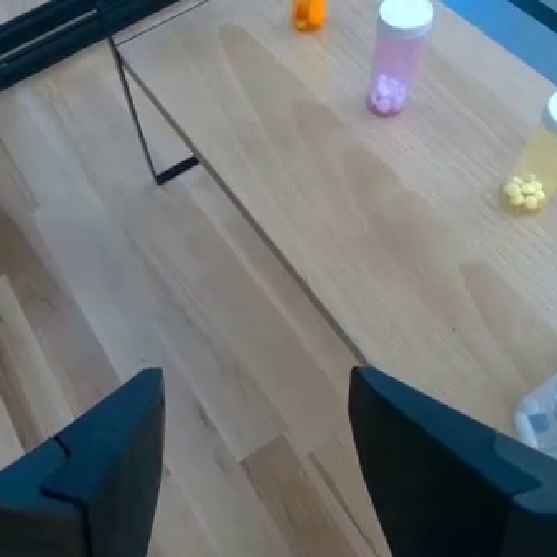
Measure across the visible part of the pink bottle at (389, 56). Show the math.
Real size ≈ 2.3 cm
Endpoints: (374, 54), (417, 60)
Apparent size = √((417 − 374)² + (60 − 54)²) = 43 px
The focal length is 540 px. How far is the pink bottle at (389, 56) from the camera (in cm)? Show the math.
Distance from the camera = focal length × real size ÷ apparent size = 540 × 2.3 ÷ 43 = 28.9 cm
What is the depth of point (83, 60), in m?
0.59
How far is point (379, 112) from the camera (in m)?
0.32
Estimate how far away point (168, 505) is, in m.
0.38
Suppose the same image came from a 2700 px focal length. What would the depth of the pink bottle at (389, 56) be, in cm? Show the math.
Distance from the camera = focal length × real size ÷ apparent size = 2700 × 2.3 ÷ 43 = 144.4 cm
